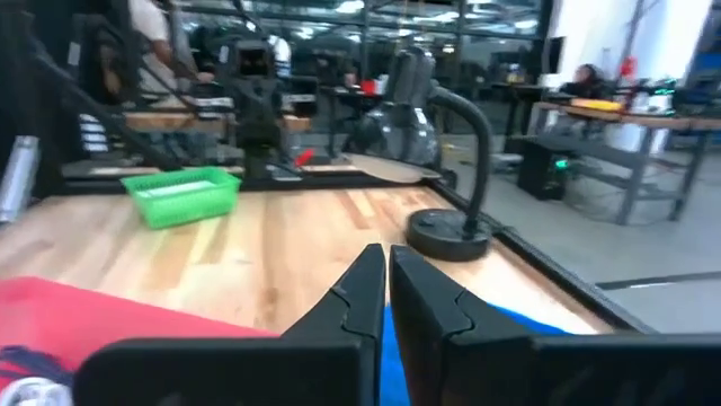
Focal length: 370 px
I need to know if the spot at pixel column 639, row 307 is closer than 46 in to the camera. No.
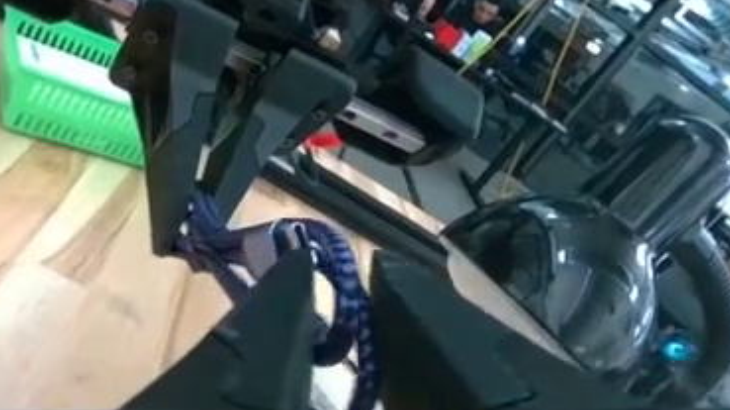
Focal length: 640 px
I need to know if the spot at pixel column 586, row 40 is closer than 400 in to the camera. Yes.
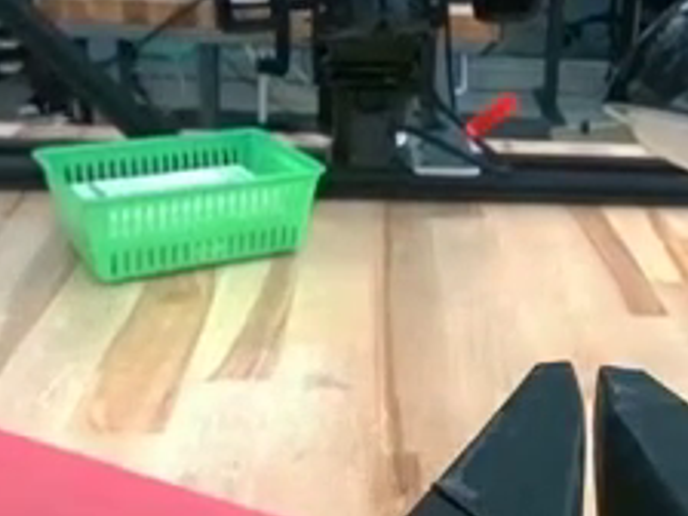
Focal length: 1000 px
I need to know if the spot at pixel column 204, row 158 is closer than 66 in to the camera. Yes.
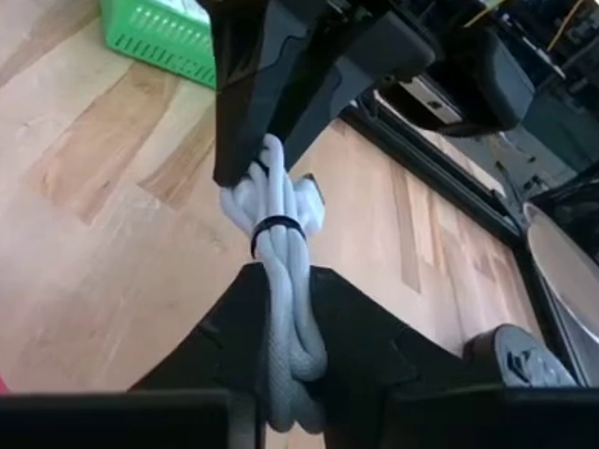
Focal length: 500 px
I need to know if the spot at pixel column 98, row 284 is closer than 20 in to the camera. Yes.
